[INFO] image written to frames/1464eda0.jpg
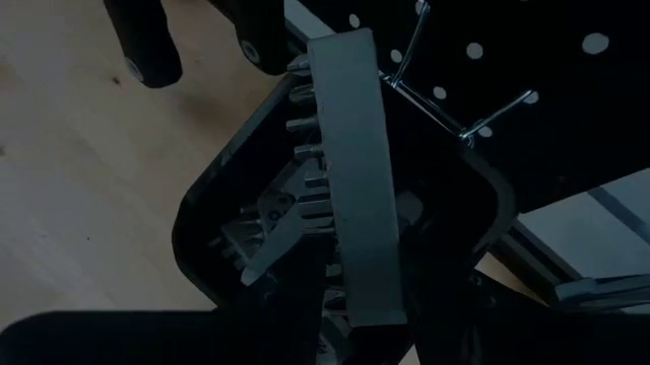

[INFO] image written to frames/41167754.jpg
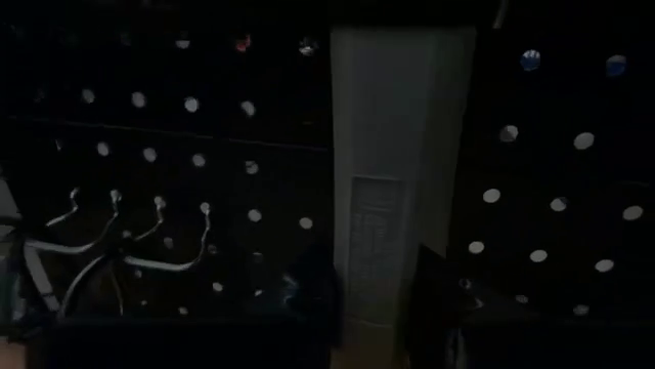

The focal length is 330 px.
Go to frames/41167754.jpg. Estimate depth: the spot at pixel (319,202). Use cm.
roughly 19.0 centimeters
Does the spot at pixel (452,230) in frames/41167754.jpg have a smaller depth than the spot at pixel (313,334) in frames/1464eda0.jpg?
no
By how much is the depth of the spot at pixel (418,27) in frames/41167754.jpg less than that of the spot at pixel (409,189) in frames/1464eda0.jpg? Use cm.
8.9 centimeters
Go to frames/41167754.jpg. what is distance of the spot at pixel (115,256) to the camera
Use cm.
roughly 22.4 centimeters
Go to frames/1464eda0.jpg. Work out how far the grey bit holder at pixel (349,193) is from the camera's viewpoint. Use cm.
roughly 9.7 centimeters
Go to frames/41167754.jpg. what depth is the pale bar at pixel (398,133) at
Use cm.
roughly 7.0 centimeters
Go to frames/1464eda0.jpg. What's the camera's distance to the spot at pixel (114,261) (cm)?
roughly 17.7 centimeters
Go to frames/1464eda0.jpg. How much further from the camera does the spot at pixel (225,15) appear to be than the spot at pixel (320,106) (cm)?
roughly 15.0 centimeters
